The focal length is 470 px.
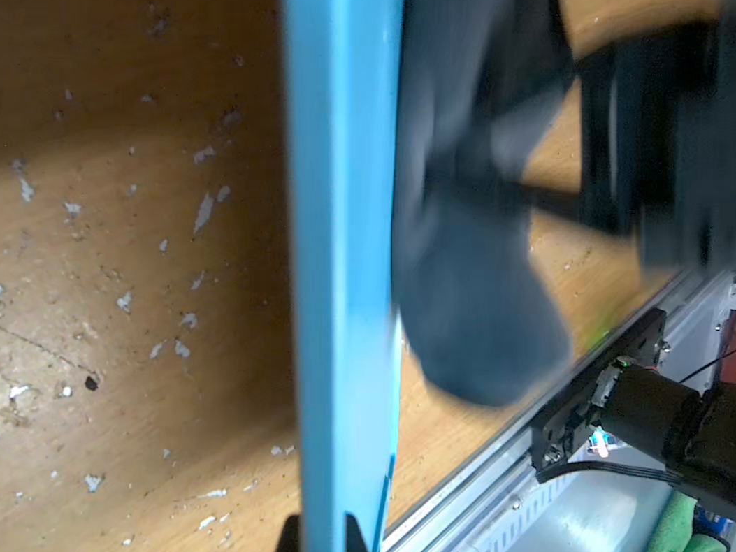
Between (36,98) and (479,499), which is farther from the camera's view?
(479,499)

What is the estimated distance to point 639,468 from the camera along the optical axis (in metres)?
0.44

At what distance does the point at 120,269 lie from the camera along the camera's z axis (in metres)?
0.15

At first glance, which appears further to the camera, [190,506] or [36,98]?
[190,506]

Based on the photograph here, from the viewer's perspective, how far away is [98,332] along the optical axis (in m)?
0.16

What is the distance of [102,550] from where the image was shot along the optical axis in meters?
0.18

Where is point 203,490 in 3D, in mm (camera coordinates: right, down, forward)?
(-75, 91, 207)

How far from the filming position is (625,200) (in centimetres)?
15.7

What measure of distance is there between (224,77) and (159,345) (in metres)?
0.10

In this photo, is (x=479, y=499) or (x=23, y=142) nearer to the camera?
(x=23, y=142)

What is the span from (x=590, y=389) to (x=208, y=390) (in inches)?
13.78

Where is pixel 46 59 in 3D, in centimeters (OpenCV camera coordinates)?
(-9.3, -5.8, 12.3)

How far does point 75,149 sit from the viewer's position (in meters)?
0.13

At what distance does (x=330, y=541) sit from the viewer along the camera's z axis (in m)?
0.06

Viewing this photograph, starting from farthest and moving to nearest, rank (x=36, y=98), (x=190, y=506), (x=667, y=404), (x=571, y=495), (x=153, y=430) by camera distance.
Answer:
(x=571, y=495) → (x=667, y=404) → (x=190, y=506) → (x=153, y=430) → (x=36, y=98)

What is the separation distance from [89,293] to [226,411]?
3.14 inches

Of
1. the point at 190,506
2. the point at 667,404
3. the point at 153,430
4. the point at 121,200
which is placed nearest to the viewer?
the point at 121,200

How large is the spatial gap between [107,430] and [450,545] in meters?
0.29

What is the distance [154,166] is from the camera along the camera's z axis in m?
0.15

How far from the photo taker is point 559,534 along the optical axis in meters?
0.51

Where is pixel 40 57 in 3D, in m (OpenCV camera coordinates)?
(-0.093, -0.058, 0.122)

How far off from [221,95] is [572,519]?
1.725 feet

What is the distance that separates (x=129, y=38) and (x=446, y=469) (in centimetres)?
31.3
